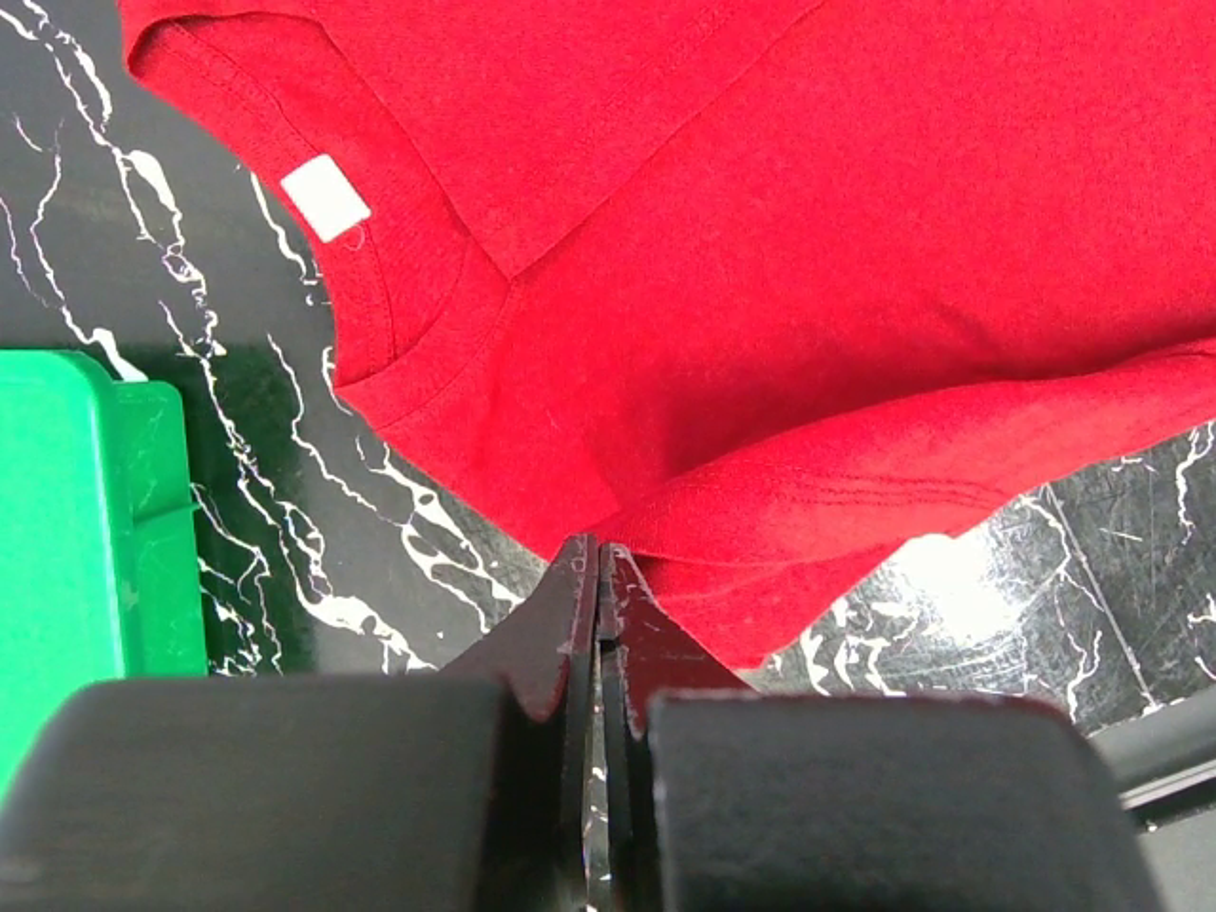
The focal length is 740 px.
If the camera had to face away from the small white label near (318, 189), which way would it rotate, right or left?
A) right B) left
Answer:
A
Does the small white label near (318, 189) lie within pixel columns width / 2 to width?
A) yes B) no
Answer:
B
